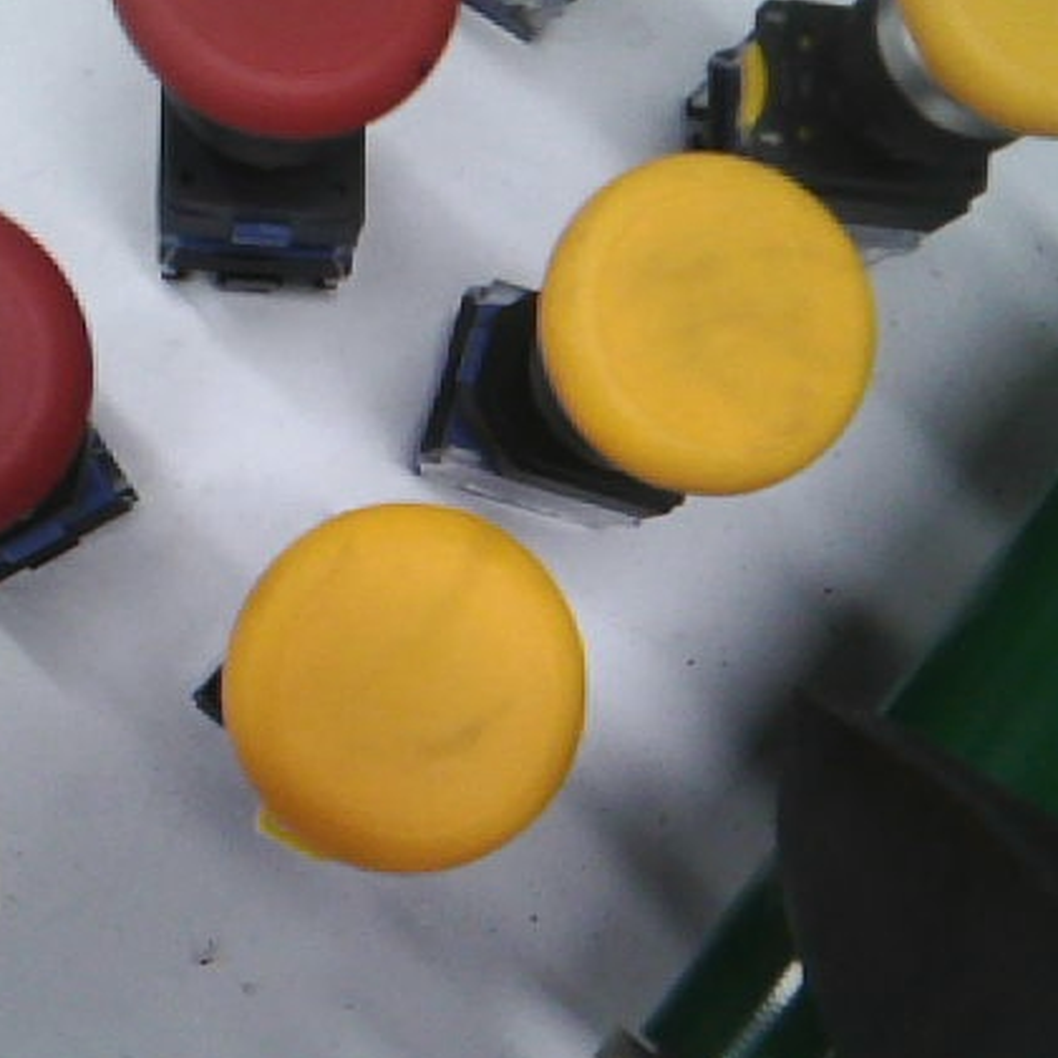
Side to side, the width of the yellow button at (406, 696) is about 38 mm.
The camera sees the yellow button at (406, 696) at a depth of 127 mm.
